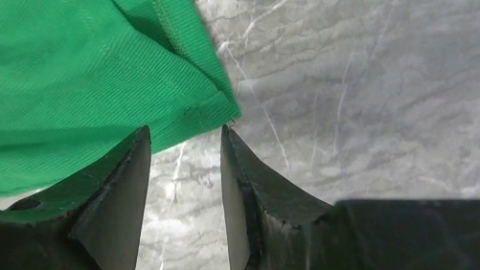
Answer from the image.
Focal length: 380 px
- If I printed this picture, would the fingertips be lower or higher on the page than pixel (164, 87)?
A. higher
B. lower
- B. lower
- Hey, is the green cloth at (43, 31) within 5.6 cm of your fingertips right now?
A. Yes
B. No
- B. No
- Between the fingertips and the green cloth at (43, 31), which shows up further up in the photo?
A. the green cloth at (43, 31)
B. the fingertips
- A. the green cloth at (43, 31)
